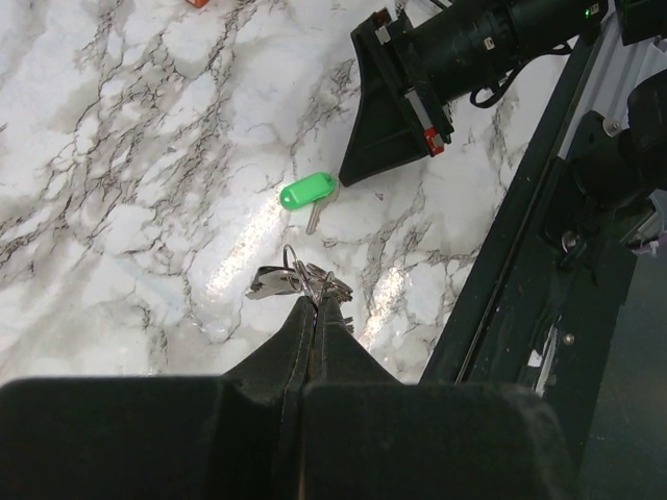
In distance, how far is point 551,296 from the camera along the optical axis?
39.4cm

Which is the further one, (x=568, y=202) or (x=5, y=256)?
(x=568, y=202)

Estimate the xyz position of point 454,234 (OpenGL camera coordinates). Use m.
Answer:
(0.112, 0.019, -0.386)

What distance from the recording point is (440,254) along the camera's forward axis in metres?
0.38

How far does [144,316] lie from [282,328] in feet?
0.72

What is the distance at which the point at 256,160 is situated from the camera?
352 millimetres

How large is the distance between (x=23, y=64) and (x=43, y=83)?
2.2cm

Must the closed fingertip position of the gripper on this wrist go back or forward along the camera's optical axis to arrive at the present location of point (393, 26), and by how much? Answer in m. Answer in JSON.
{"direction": "forward", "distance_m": 0.104}

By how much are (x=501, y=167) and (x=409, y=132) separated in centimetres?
17.1

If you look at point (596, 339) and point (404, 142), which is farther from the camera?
point (596, 339)

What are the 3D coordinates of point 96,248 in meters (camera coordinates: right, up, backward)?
(-0.175, 0.005, -0.296)

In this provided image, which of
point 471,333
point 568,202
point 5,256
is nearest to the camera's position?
point 5,256

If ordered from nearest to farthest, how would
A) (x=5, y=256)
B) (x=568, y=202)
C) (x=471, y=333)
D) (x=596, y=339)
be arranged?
1. (x=5, y=256)
2. (x=471, y=333)
3. (x=596, y=339)
4. (x=568, y=202)

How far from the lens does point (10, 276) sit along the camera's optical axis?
275 millimetres

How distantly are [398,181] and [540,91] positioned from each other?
0.796 feet

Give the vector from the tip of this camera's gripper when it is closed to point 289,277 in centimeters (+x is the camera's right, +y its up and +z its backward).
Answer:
(-1.3, 1.0, -1.7)

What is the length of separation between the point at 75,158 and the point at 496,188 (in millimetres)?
380

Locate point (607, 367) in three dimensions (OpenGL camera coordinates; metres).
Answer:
(0.258, -0.107, -0.385)

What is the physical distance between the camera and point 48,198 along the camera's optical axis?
297 mm

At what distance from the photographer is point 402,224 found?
373 millimetres

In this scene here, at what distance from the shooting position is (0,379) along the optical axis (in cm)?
25.7

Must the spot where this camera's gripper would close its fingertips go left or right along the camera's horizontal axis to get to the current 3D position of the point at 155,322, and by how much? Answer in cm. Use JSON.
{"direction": "left", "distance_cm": 12.3}

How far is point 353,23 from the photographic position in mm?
432

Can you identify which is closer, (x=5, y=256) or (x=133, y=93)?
(x=5, y=256)

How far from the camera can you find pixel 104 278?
291 millimetres

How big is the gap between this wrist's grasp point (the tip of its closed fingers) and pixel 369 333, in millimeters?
193

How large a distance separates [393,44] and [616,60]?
0.46 metres
